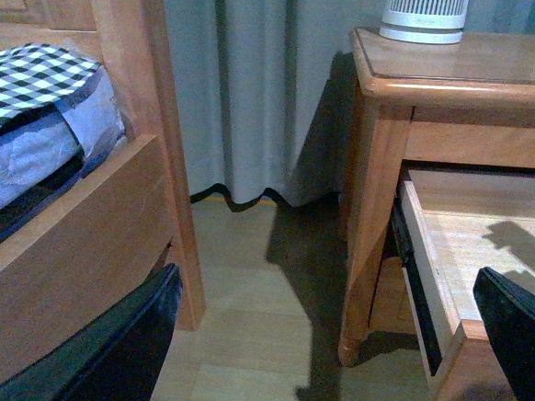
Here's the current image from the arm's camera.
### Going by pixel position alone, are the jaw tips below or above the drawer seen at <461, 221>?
The jaw tips appear below the drawer seen at <461, 221> in the photo.

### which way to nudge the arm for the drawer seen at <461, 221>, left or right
In the photo, the drawer seen at <461, 221> is found to the right of the gripper.

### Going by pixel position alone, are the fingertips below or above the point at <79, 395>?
The fingertips appear above the point at <79, 395> in the image.

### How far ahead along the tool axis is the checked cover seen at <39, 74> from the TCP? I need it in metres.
The forward distance from the fingertips along the tool axis to the checked cover seen at <39, 74> is 0.31 metres.

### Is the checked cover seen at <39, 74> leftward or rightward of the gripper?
In this image, the checked cover seen at <39, 74> sits on the gripper's left.

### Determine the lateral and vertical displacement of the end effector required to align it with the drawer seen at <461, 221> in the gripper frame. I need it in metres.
The in-plane displacement from the gripper axis to the drawer seen at <461, 221> amounts to 0.16 metres to the right and 0.13 metres down.

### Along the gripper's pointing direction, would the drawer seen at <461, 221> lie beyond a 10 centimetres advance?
Yes

